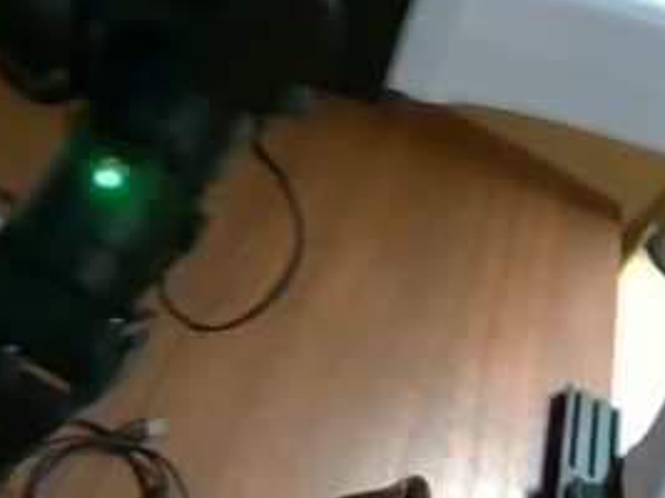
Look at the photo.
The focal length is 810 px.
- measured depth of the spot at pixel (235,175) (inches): 31.1
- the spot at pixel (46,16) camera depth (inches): 10.3
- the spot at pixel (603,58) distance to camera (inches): 10.1
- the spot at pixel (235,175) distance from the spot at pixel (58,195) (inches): 20.4
